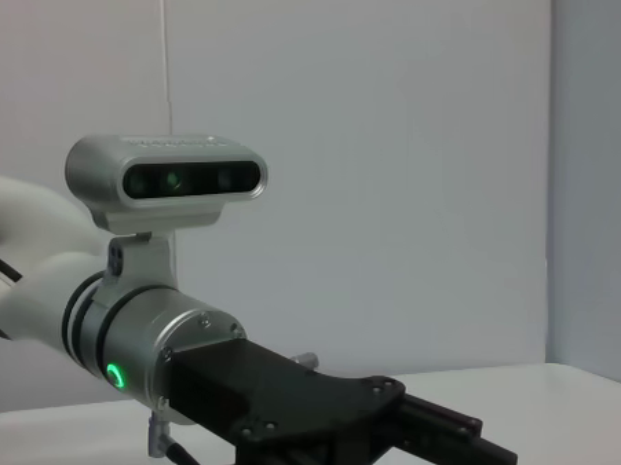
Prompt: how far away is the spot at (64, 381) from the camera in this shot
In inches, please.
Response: 31.9

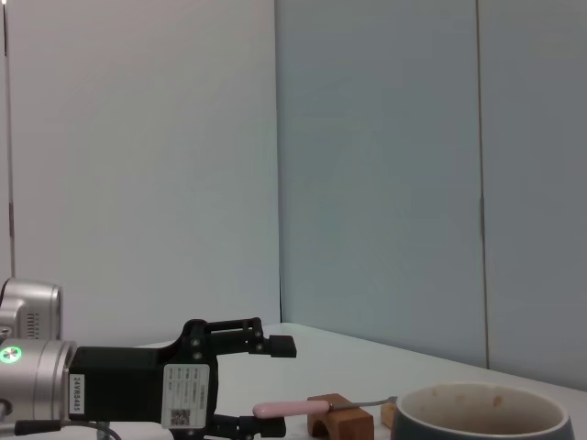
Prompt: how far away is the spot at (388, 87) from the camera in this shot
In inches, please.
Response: 30.4

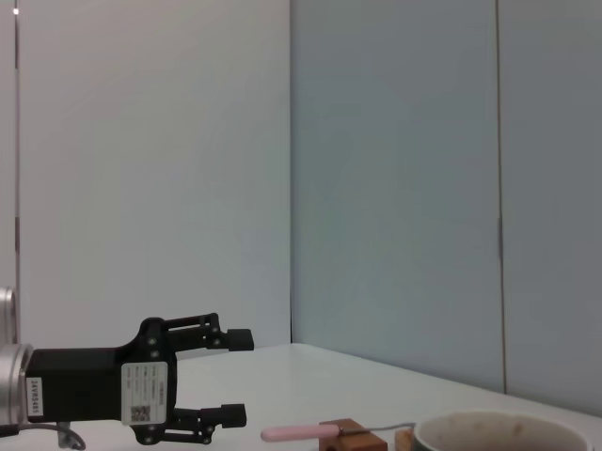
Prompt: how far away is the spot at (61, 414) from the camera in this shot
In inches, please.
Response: 15.8

